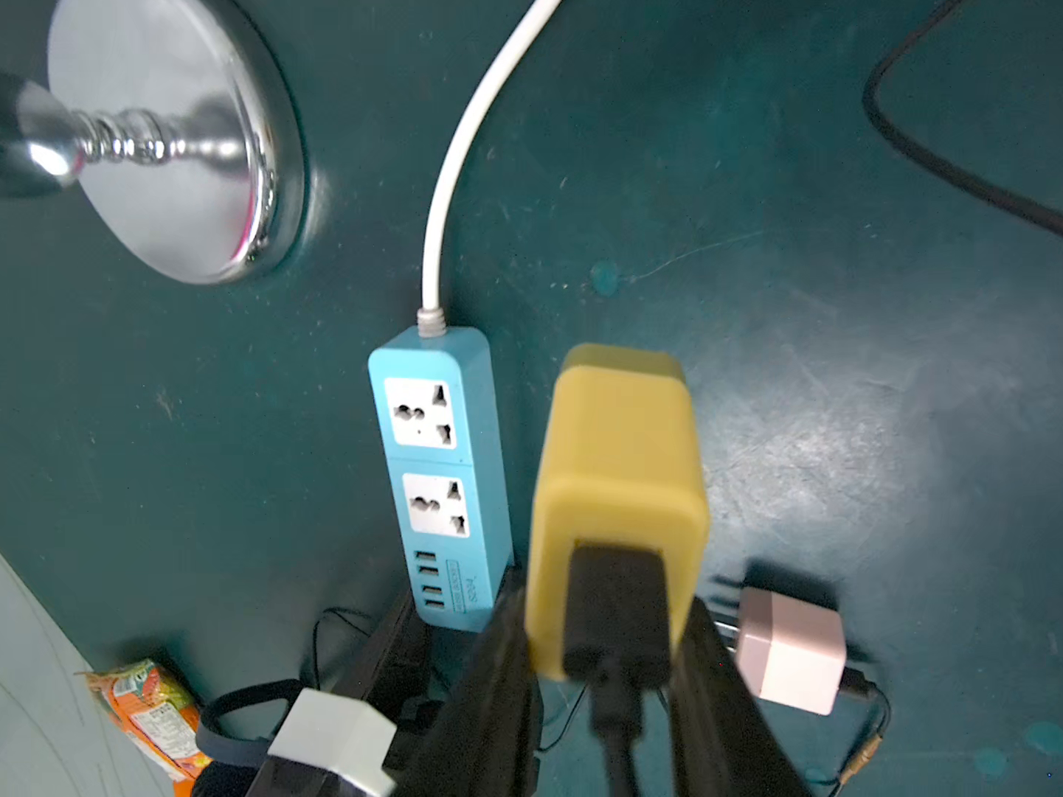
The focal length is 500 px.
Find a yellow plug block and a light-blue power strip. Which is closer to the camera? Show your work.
Yellow plug block: pixel (620, 491), depth ≈ 7.3 cm
Light-blue power strip: pixel (434, 380), depth ≈ 23.2 cm
Depths: 7.3 < 23.2
Closer: yellow plug block
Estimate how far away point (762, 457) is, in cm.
23.0
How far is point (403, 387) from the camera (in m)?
0.238
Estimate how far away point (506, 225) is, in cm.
23.5
